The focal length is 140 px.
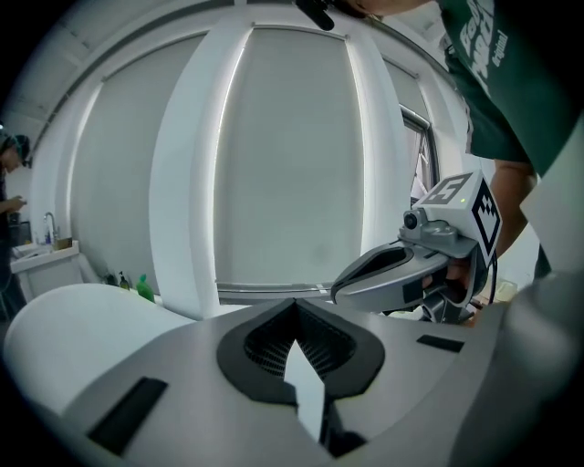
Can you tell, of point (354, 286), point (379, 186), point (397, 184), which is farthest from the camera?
point (379, 186)

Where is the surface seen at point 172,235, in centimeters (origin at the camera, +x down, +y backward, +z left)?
(1.0, -41.0, 43.7)

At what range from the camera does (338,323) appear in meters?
0.065

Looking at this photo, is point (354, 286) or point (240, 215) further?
point (240, 215)

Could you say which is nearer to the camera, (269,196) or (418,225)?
(418,225)

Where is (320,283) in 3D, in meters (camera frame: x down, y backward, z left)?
(0.258, -0.678, -0.142)

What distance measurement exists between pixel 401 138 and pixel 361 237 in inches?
20.14

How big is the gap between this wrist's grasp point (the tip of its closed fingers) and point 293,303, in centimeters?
1.6

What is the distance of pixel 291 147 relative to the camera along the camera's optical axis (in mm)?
576

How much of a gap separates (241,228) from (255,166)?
28.9 centimetres

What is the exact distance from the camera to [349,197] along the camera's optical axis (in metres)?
0.637

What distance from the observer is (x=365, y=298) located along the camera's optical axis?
0.100m

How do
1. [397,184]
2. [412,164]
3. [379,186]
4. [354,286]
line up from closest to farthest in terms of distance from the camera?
1. [354,286]
2. [397,184]
3. [379,186]
4. [412,164]

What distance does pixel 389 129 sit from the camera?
456 mm

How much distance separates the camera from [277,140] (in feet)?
1.854

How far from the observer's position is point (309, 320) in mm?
83

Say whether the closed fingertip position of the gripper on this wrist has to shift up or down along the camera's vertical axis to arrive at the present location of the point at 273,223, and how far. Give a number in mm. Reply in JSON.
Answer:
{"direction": "up", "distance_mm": 95}

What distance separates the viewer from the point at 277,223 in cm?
61.7

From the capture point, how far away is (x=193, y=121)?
14.31 inches

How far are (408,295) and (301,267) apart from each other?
0.584 metres

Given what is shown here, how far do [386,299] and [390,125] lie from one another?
73.8 centimetres

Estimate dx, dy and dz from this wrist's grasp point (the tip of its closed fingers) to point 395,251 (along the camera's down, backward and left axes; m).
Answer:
(-0.034, -0.020, -0.104)

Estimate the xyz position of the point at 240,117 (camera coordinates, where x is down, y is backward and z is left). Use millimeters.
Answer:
(-562, -527, 254)

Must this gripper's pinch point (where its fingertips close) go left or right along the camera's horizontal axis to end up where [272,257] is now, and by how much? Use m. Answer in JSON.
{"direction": "left", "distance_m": 0.105}

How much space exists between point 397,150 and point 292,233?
1.973ft

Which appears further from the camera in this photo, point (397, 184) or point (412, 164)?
point (412, 164)

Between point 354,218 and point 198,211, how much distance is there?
27.50 inches
